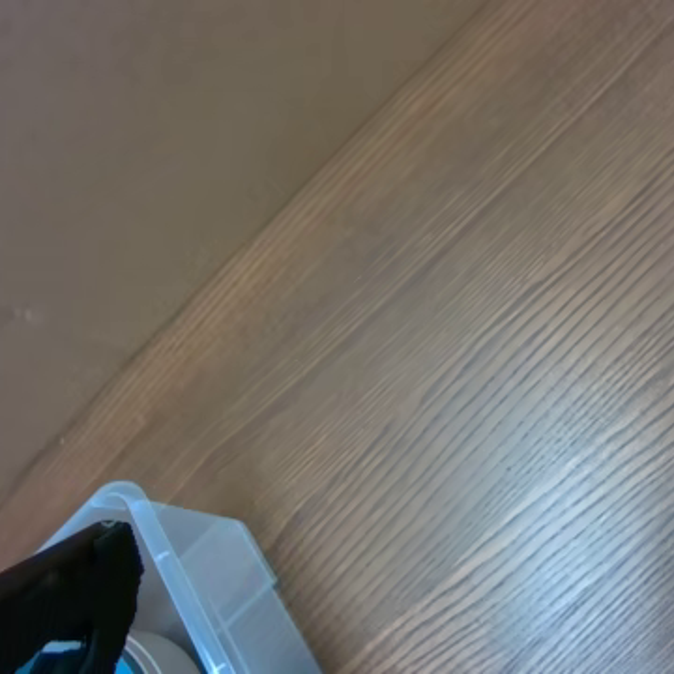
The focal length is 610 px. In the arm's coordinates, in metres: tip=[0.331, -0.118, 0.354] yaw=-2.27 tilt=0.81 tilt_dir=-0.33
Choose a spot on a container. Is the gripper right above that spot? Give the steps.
Container: pixel (208, 605)
Spot straight below the gripper: (603, 538)
Offset right in the image ~ -0.236 m
Offset up in the image ~ -0.043 m
Image right, in the arm's axes = (cos(yaw), sin(yaw)) = (cos(-2.27), sin(-2.27)) = (-0.644, -0.765)
Image up, in the arm's axes = (-sin(yaw), cos(yaw)) = (0.765, -0.644)
Move = offset right * image right + offset up * image up = -0.236 * (-0.644, -0.765) + (-0.043) * (0.765, -0.644) = (0.119, 0.208) m
Target = tip + move = (0.331, -0.118) + (0.119, 0.208) = (0.450, 0.090) m
Length of the move = sqrt(0.119**2 + 0.208**2) = 0.240 m
Lined up (within 0.02 m)? 0.240 >= 0.02, so no
